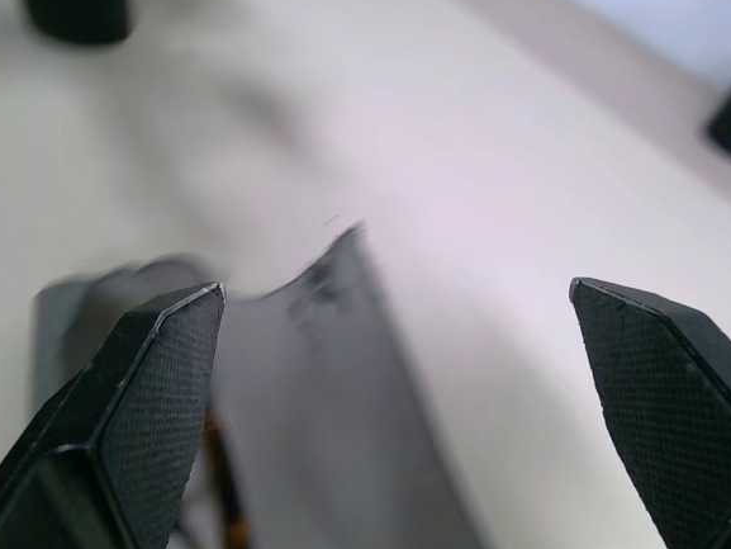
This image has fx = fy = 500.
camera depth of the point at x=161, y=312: 8 centimetres
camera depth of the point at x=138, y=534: 6 centimetres
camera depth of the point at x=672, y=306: 8 centimetres
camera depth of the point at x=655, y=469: 8 centimetres
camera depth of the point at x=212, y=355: 9 centimetres
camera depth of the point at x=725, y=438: 6 centimetres
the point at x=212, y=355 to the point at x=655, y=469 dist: 8 centimetres
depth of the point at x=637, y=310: 8 centimetres
